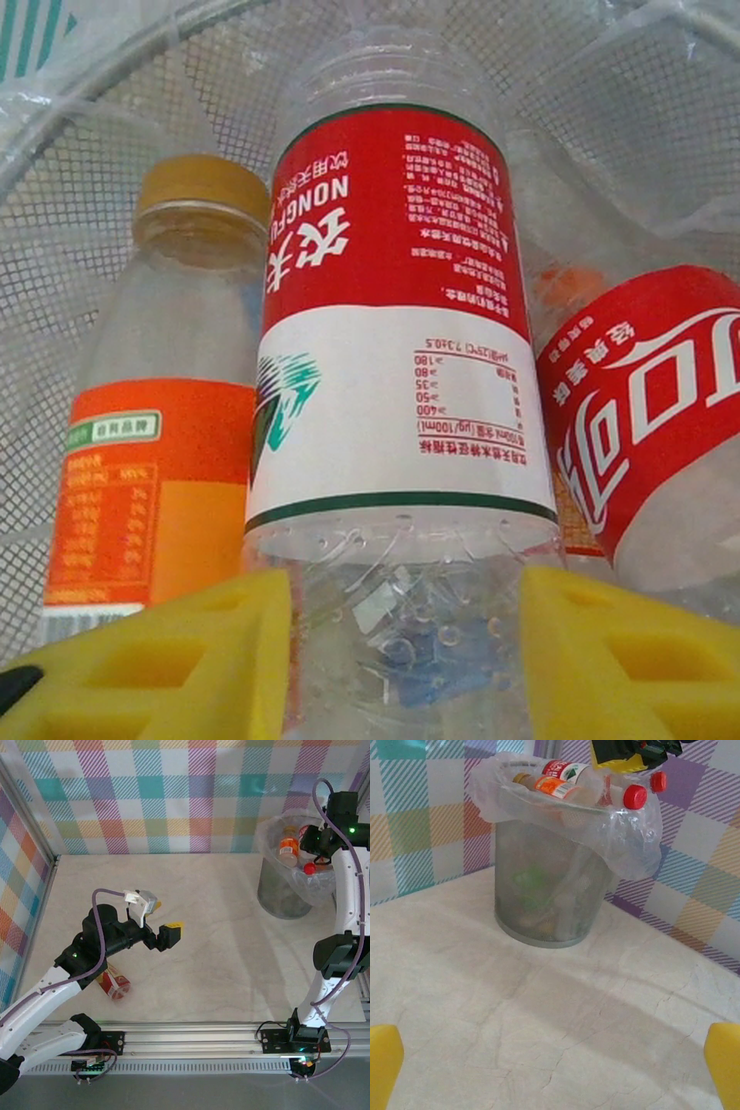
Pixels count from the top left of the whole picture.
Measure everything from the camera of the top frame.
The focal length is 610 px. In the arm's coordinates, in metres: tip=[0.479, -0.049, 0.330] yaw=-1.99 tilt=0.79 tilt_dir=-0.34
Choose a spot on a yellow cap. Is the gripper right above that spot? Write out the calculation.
Yellow cap: at (201, 185)
Going straight down, the gripper lands at: (404, 599)
Error right in the image: about -0.057 m
Error up in the image: about 0.105 m
Image right, in the arm's axes = (cos(yaw), sin(yaw)) = (cos(-1.99), sin(-1.99)) = (-0.407, -0.913)
Image up, in the arm's axes = (-sin(yaw), cos(yaw)) = (0.913, -0.407)
Move = error right * image right + error up * image up = -0.057 * (-0.407, -0.913) + 0.105 * (0.913, -0.407) = (0.119, 0.009) m
Target = tip + move = (0.479, -0.049) + (0.119, 0.009) = (0.598, -0.040) m
Length of the move = sqrt(0.119^2 + 0.009^2) = 0.119 m
Lined up (within 0.02 m)? 0.119 >= 0.02, so no
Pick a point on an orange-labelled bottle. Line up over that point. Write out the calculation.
Orange-labelled bottle: at (154, 478)
Going straight down, the gripper lands at: (404, 599)
Error right in the image: about -0.055 m
Error up in the image: about 0.024 m
Image right, in the arm's axes = (cos(yaw), sin(yaw)) = (cos(-1.99), sin(-1.99)) = (-0.407, -0.913)
Image up, in the arm's axes = (-sin(yaw), cos(yaw)) = (0.913, -0.407)
Move = error right * image right + error up * image up = -0.055 * (-0.407, -0.913) + 0.024 * (0.913, -0.407) = (0.044, 0.040) m
Target = tip + move = (0.479, -0.049) + (0.044, 0.040) = (0.523, -0.009) m
Length of the move = sqrt(0.044^2 + 0.040^2) = 0.059 m
Lined up already (within 0.02 m)? 0.059 >= 0.02, so no
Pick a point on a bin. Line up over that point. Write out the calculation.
Bin: at (47, 171)
Going straight down, the gripper lands at: (404, 599)
Error right in the image: about -0.107 m
Error up in the image: about 0.118 m
Image right, in the arm's axes = (cos(yaw), sin(yaw)) = (cos(-1.99), sin(-1.99)) = (-0.407, -0.913)
Image up, in the arm's axes = (-sin(yaw), cos(yaw)) = (0.913, -0.407)
Move = error right * image right + error up * image up = -0.107 * (-0.407, -0.913) + 0.118 * (0.913, -0.407) = (0.151, 0.050) m
Target = tip + move = (0.479, -0.049) + (0.151, 0.050) = (0.630, 0.001) m
Length of the move = sqrt(0.151^2 + 0.050^2) = 0.159 m
Lined up already (within 0.02 m)? 0.159 >= 0.02, so no
